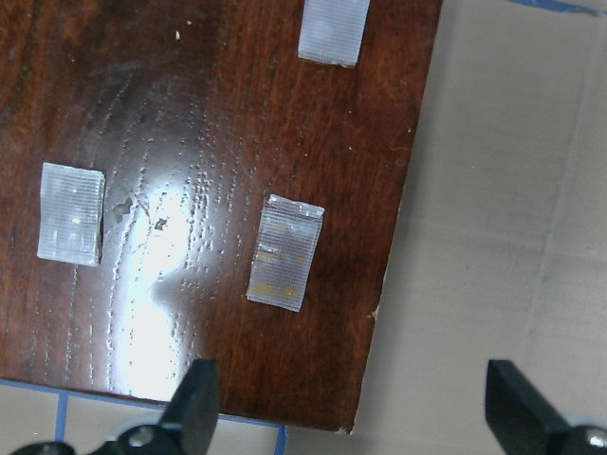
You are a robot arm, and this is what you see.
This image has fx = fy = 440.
* **pixel (440, 222) depth value:** 450 mm
* **pixel (527, 250) or pixel (316, 62) farther away:** pixel (527, 250)
* **camera-to-pixel (561, 225) distance:** 456 mm
* **camera-to-pixel (100, 112) distance:** 232 mm
* **point-to-point distance pixel (527, 250)–pixel (316, 62):** 338 mm
* **line length pixel (528, 65) to pixel (561, 225):** 166 mm
* **est. distance pixel (473, 245) to pixel (100, 112):** 368 mm
* **pixel (528, 65) camera distance:** 438 mm
